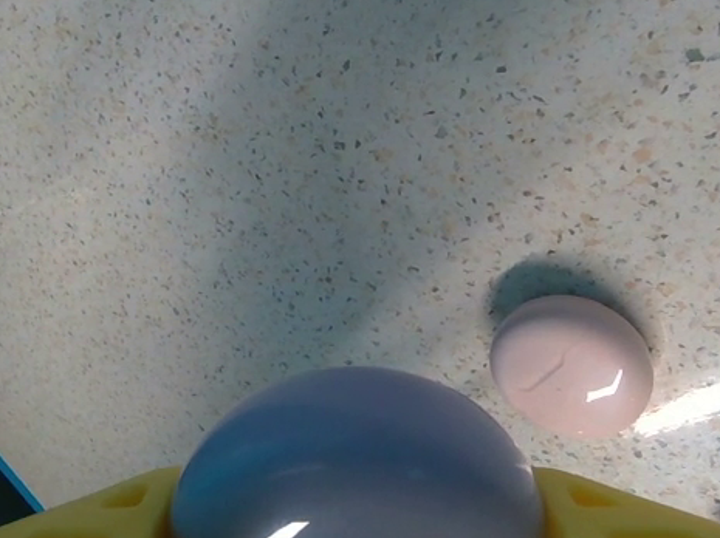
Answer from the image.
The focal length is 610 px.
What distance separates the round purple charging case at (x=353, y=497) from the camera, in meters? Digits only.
0.07
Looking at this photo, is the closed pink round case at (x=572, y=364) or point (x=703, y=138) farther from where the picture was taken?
closed pink round case at (x=572, y=364)
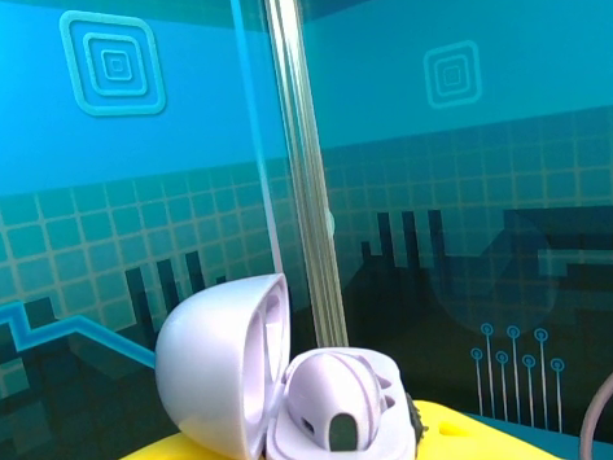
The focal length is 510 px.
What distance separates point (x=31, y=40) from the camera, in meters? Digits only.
0.55
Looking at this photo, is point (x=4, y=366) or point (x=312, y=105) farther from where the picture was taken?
point (x=312, y=105)
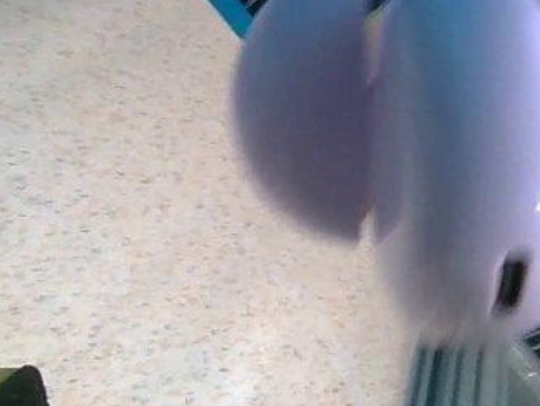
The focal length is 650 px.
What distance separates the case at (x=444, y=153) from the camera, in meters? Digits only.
0.06
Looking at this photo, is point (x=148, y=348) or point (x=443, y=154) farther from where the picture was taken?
point (x=148, y=348)
